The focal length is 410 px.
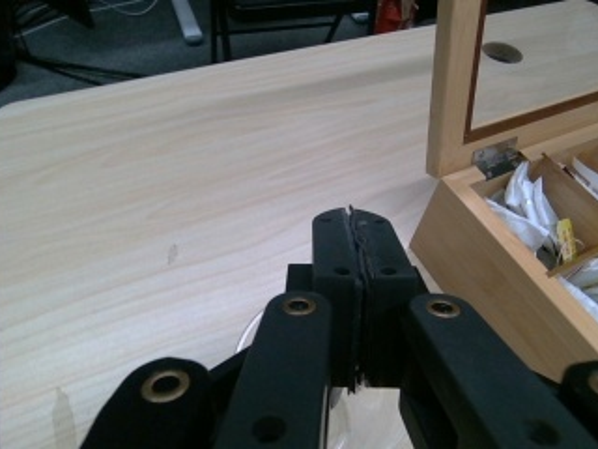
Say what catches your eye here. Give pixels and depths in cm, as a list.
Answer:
- box (477, 251): 23.6 cm

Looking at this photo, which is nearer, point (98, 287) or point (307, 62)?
point (98, 287)

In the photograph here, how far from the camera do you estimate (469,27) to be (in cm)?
20.6

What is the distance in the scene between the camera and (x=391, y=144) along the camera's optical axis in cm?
37.6

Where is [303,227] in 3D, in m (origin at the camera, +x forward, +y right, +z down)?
(0.312, 0.004, 0.002)

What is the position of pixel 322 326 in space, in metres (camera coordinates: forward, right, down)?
(0.068, 0.004, 0.017)

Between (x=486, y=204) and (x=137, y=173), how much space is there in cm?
26.7

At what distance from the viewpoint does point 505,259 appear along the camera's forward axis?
0.217m

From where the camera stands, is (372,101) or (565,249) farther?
(372,101)

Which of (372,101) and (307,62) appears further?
(307,62)

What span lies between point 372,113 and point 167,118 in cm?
19.8

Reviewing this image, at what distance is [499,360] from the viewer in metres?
0.059

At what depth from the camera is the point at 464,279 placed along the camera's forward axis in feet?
0.840

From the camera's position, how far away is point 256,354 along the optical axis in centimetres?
6.1

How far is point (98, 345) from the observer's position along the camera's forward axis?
25.0 centimetres

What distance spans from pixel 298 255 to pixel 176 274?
8.6 centimetres

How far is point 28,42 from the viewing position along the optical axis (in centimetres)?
163.6

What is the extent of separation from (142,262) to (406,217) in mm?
200
